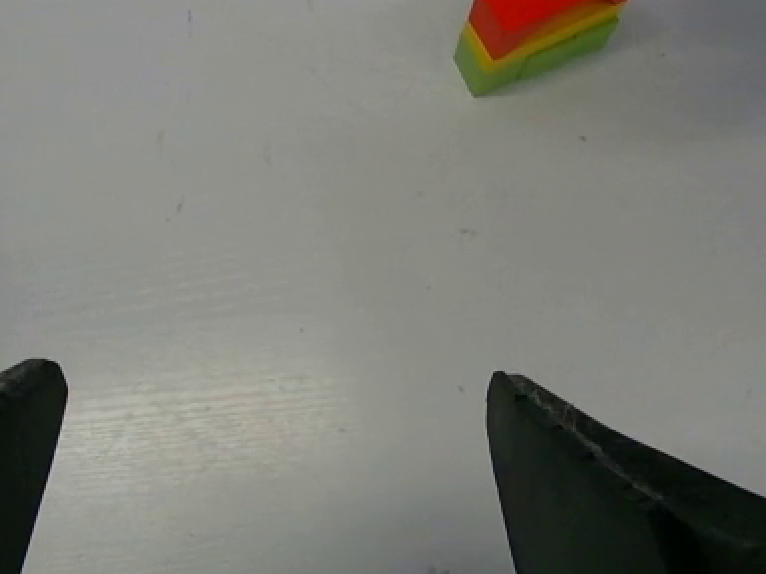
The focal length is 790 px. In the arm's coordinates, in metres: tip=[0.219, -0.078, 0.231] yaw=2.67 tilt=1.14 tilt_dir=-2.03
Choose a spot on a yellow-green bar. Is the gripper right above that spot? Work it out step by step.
Yellow-green bar: pixel (537, 56)
Where the gripper would land: (293, 454)
Gap right in the picture ≈ 0.118 m
Gap up in the picture ≈ 0.191 m
Picture right, in the arm's axes = (cos(yaw), sin(yaw)) = (cos(2.67), sin(2.67)) = (-0.891, 0.454)
Picture up, in the arm's axes = (-sin(yaw), cos(yaw)) = (-0.454, -0.891)
Move = gap right · picture right + gap up · picture up = 0.118 · (-0.891, 0.454) + 0.191 · (-0.454, -0.891) = (-0.192, -0.117) m
New position = tip + move = (0.219, -0.078) + (-0.192, -0.117) = (0.027, -0.195) m
Length of the move = √((-0.192)² + (-0.117)²) = 0.225 m
Lined up (within 0.02 m)? 0.225 ≥ 0.02, so no
